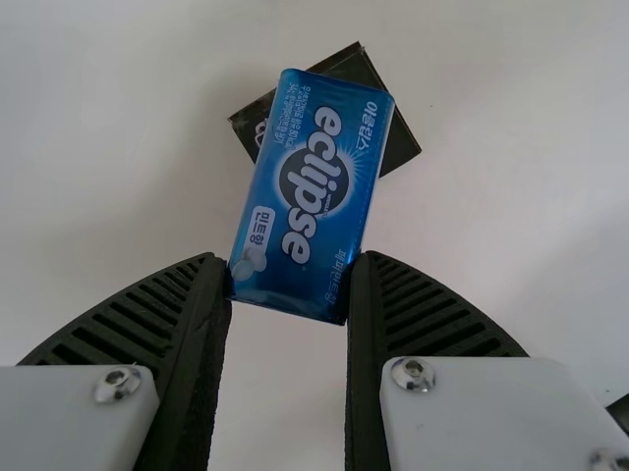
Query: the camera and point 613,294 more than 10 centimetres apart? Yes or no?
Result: Yes
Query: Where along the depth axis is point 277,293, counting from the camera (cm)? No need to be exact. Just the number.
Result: 11
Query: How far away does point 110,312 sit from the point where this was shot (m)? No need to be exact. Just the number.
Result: 0.09
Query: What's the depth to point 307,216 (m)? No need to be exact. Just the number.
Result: 0.12
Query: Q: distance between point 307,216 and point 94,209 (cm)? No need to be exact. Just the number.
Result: 11
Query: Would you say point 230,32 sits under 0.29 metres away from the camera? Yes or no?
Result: Yes
